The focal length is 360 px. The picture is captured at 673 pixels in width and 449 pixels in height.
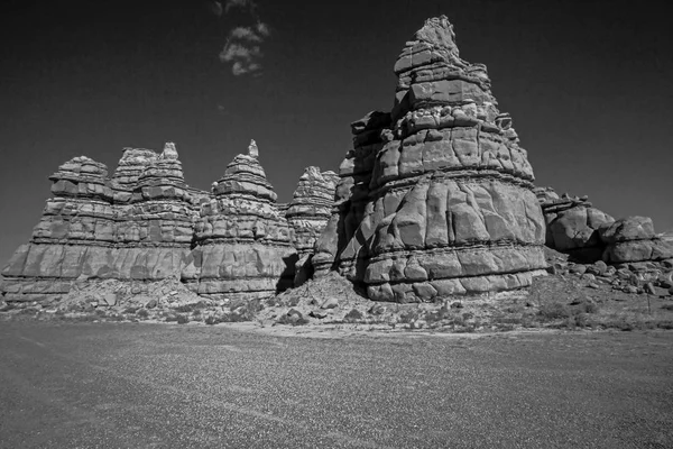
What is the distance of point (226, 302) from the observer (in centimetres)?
2994

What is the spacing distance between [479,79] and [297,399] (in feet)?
78.5

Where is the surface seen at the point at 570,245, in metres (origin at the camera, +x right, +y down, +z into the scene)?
(15.36, 1.36, 23.41)

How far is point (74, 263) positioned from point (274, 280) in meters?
18.2

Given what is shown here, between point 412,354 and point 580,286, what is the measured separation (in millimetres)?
12786

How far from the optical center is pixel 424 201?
790 inches

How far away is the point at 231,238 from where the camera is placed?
3297cm

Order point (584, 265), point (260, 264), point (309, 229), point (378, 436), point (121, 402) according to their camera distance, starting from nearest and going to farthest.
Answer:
point (378, 436) < point (121, 402) < point (584, 265) < point (260, 264) < point (309, 229)

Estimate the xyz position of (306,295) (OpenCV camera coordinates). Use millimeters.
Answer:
(-1791, 4291, 21469)

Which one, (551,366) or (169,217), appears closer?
(551,366)

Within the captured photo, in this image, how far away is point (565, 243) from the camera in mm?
23656

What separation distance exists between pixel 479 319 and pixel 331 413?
11.1 m

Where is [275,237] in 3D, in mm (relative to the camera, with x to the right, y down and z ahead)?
(-6014, 1269, 35062)

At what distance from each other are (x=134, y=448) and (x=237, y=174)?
1335 inches

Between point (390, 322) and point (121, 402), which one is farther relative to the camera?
point (390, 322)

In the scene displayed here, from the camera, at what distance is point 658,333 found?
403 inches

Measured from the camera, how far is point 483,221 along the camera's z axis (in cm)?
1889

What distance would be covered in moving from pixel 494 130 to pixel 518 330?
13.9 m

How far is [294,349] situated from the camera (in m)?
10.5

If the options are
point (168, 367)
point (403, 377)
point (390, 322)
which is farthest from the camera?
point (390, 322)

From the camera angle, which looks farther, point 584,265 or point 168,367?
point 584,265

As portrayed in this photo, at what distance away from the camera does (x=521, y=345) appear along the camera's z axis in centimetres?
966

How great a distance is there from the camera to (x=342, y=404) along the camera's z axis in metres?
5.59
